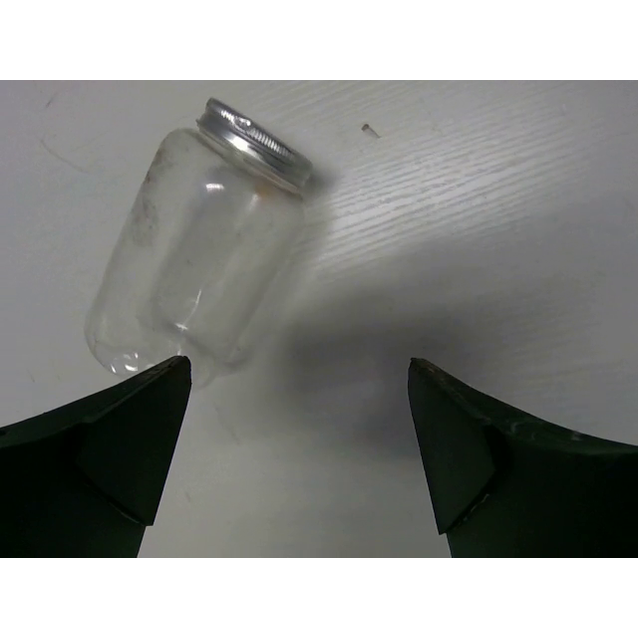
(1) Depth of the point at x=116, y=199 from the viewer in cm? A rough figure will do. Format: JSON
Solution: {"result_cm": 24}
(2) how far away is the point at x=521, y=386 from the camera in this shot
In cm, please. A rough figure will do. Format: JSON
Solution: {"result_cm": 20}
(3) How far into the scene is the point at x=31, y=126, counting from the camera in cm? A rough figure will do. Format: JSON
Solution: {"result_cm": 24}
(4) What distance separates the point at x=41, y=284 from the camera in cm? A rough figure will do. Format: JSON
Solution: {"result_cm": 27}
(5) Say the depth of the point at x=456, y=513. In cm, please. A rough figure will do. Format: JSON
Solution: {"result_cm": 10}
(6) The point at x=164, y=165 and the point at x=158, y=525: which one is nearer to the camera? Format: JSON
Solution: {"result": "point at x=164, y=165"}
